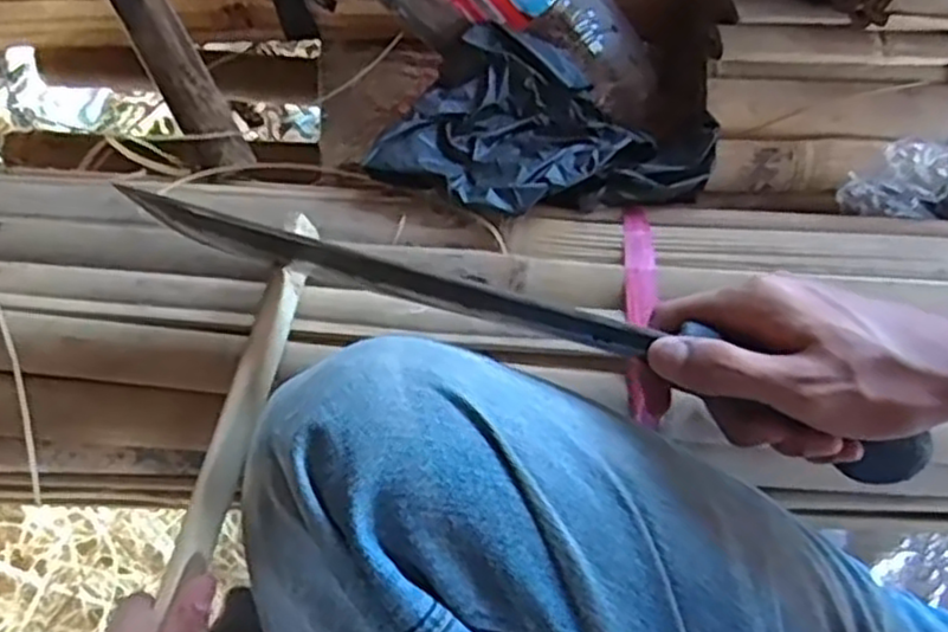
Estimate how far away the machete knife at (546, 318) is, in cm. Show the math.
Edge pixels: (118, 184), (915, 472)
Actual size parallel to the image plane ≈ 40.1 cm
Size in pixels = √((915 - 118)² + (472 - 184)²) = 847 px
Focal length ≈ 840 px
Distance = focal length · actual size / size in pixels = 840 · 40.1 / 847 = 39.8 cm
